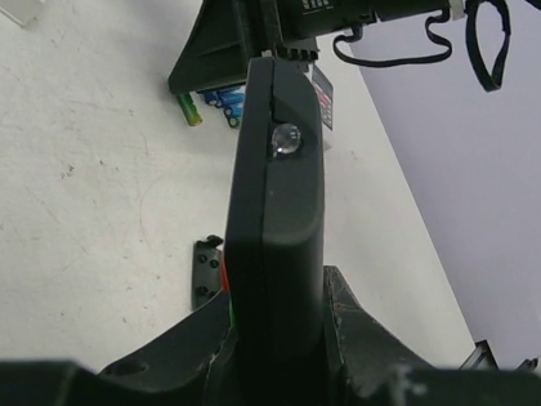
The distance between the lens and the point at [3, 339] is 235 mm.
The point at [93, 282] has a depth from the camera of 284 mm.
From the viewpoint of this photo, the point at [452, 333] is 707 mm away.
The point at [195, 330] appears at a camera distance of 92 mm.
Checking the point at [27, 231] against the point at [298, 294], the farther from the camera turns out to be the point at [27, 231].
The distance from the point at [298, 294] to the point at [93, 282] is 232 mm.
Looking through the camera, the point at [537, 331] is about 746 mm away.
